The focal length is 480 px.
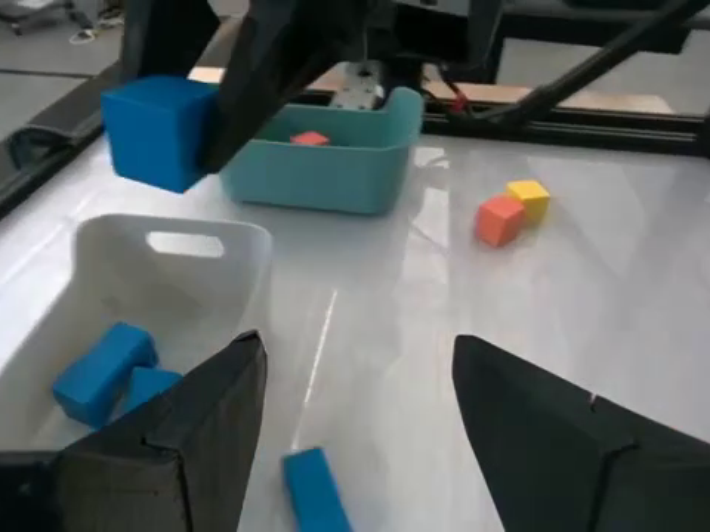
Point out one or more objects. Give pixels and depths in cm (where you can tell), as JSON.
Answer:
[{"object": "green bin", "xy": [329, 169], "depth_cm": 43.9}, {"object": "clear bin", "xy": [157, 259]}, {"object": "red block", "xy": [309, 139]}]

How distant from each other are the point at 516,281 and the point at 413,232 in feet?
0.349

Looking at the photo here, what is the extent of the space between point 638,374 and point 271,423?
26.5 cm

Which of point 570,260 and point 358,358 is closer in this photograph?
point 358,358

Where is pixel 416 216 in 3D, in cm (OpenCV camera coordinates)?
(6.1, -5.0, 49.4)

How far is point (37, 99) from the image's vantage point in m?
2.829

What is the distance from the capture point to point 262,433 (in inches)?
12.08

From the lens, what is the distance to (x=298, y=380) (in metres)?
0.341

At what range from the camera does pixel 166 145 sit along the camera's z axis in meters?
0.160

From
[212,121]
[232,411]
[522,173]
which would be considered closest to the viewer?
[232,411]

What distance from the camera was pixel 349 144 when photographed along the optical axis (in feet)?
1.839

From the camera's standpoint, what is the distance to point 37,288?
1.294 ft

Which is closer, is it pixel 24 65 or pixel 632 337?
pixel 632 337

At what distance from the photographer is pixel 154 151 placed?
0.163 m

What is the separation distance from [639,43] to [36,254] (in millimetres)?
650

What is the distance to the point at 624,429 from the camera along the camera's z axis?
67 millimetres

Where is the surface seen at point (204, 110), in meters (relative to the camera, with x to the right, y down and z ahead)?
(-0.054, -0.056, 0.167)

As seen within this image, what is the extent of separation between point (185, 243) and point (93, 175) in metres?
0.269
